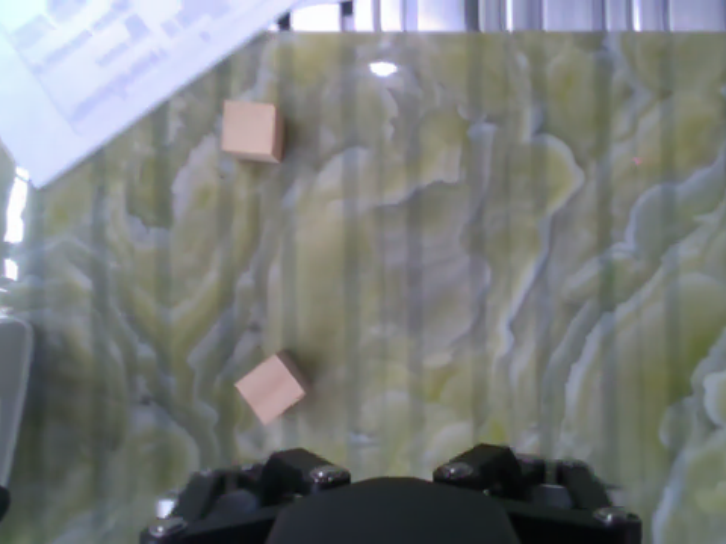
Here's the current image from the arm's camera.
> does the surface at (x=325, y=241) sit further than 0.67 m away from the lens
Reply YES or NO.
NO
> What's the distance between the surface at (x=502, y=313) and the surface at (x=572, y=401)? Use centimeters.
around 6.9 cm
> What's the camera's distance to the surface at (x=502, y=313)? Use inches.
around 16.6 in
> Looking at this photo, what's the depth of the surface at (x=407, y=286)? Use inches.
around 16.8 in
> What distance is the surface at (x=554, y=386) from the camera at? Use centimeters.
around 41.9 cm
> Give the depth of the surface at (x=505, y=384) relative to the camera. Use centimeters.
around 42.1 cm
